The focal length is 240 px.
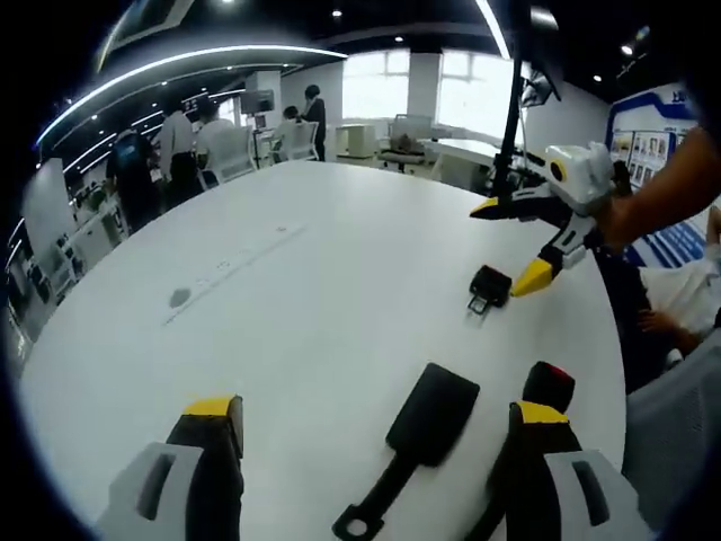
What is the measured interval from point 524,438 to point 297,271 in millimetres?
310

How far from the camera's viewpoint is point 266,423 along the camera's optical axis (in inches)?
6.57

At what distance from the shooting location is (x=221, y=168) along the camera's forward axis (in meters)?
1.771

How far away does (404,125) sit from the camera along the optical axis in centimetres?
233.4

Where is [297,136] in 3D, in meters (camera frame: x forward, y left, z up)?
(2.395, 0.899, 1.914)

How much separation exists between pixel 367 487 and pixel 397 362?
11.8cm

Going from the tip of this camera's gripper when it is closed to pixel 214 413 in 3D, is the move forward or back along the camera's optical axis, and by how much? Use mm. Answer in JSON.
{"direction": "back", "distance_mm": 43}

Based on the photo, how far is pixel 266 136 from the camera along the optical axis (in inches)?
96.30

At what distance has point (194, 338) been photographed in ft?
0.735

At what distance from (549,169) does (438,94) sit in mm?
4315

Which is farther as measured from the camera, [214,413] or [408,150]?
[408,150]

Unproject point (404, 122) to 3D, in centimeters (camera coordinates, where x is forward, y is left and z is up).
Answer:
(232.0, -40.7, 203.8)

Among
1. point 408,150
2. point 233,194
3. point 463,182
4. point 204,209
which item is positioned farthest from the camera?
point 408,150

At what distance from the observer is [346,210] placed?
0.471 m

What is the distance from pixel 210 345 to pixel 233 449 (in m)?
0.204

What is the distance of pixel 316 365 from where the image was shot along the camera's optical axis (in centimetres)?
21.3

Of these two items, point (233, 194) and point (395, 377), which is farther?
point (233, 194)

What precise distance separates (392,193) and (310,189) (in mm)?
219

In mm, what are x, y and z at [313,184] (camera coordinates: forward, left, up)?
(622, 164, 309)

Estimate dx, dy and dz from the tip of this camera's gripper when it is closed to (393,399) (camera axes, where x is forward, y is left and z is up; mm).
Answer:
(74, -16, -33)

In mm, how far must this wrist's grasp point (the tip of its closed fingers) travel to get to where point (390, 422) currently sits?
76

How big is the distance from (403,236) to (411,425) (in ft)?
1.010

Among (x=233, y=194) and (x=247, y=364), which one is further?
(x=233, y=194)

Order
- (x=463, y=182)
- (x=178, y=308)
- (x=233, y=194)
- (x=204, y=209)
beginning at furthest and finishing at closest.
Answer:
(x=463, y=182) > (x=233, y=194) > (x=204, y=209) > (x=178, y=308)

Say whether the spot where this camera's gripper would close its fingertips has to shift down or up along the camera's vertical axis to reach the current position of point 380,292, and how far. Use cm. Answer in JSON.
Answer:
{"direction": "up", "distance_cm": 5.8}

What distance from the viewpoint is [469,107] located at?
109.97 inches

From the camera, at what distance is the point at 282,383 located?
196 mm
